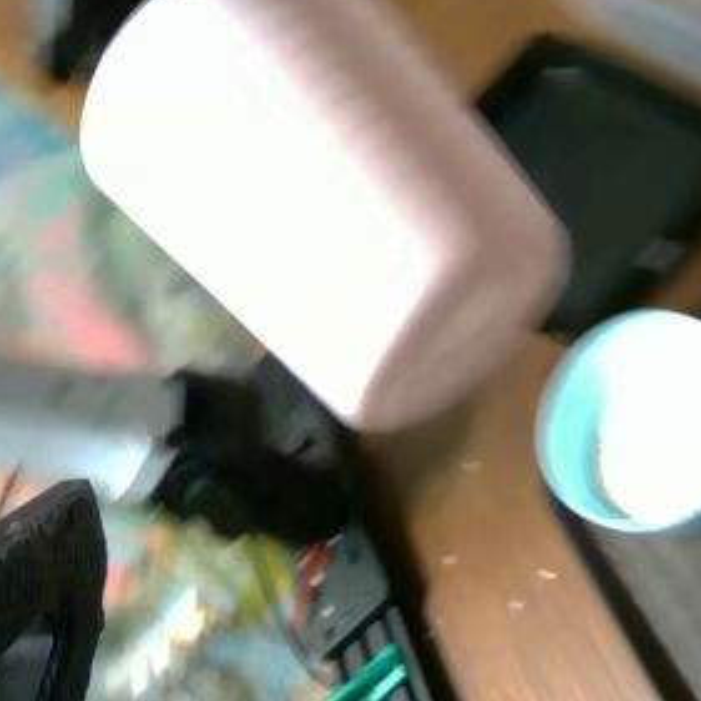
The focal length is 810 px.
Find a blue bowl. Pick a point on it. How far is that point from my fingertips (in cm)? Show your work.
Where the fingertips would meet: pixel (457, 547), depth: about 9.5 cm
Blue bowl: pixel (652, 380), depth: about 46.2 cm
Ahead = object depth - fingertip depth = 46.2 - 9.5 = 36.7 cm
Right of the fingertips: about 11.1 cm
Down from the fingertips: about 3.9 cm
Distance = sqrt(ahead^2 + right^2 + down^2) = sqrt(36.7^2 + 11.1^2 + 3.9^2) = 38.5 cm
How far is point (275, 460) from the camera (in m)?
0.54
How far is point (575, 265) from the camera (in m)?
0.58
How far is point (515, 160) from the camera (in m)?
0.68
